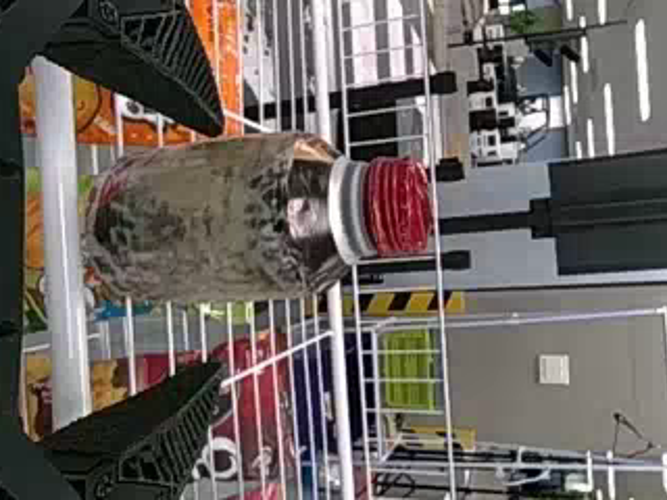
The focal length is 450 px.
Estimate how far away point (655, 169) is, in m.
1.230
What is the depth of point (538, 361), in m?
1.924
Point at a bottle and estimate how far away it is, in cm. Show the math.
Location: (211, 221)
Opposite edges: (83, 226), (428, 207)
Apparent span = √((428 - 83)² + (226 - 207)²) = 346 px
Physical span ≈ 13.1 cm
Depth = focal length · physical span / apparent span = 450 · 13.1 / 346 = 17.0 cm
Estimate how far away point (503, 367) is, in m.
1.973
